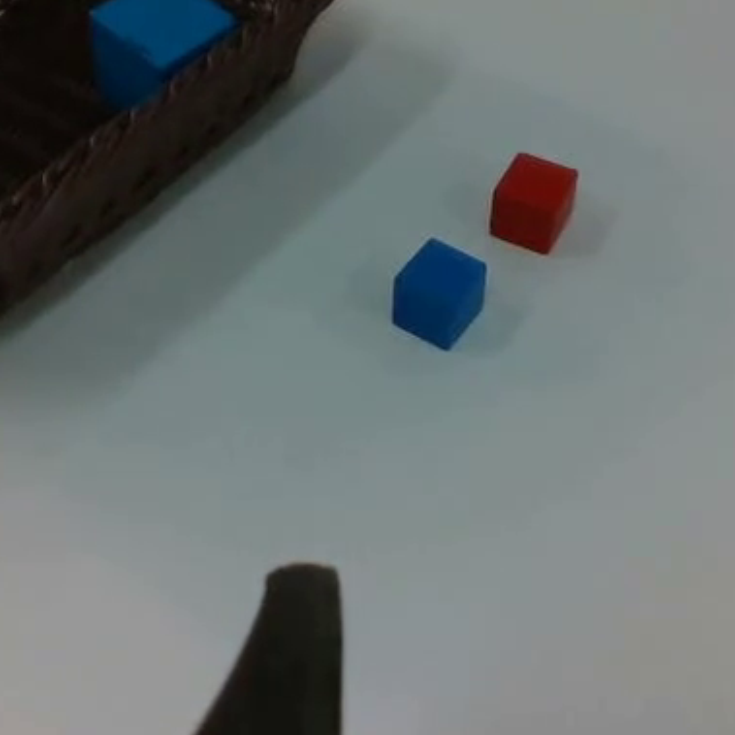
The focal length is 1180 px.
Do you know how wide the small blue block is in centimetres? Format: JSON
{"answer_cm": 3.9}
